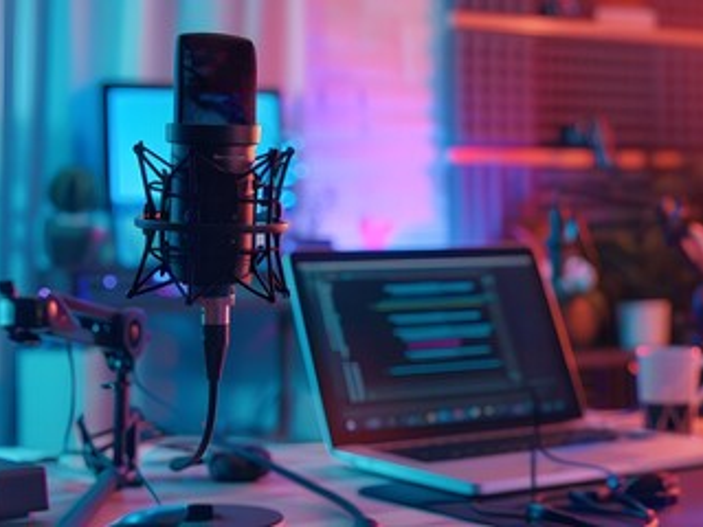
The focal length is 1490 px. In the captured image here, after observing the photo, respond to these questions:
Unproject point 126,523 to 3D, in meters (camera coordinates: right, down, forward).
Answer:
(-0.21, 0.24, 1.41)

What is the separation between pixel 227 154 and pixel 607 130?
3.45m

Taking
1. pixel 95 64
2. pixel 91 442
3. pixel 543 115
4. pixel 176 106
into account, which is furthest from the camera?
pixel 543 115

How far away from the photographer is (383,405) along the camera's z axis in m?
1.89

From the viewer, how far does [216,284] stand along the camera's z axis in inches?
51.3

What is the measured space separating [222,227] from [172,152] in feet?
0.28

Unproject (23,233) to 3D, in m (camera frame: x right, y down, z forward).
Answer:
(-0.76, -0.07, 3.51)

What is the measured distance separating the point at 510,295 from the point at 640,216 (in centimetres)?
279

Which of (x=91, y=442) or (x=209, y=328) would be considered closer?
(x=209, y=328)

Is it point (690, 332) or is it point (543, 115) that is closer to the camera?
point (690, 332)

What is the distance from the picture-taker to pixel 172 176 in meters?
1.30

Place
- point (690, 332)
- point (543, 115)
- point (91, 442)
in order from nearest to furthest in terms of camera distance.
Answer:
point (91, 442), point (690, 332), point (543, 115)

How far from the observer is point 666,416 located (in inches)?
81.5

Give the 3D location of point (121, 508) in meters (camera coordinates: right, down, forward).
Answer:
(-0.24, 0.26, 1.59)

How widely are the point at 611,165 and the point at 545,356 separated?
8.62 feet

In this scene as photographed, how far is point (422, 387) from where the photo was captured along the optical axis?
6.34ft

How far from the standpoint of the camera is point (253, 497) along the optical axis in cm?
166

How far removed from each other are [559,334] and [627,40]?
2850 millimetres

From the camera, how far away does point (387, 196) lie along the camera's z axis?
4338 mm

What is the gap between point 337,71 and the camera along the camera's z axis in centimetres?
421

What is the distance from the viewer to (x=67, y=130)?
3564 millimetres

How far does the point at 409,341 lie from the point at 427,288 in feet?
0.29
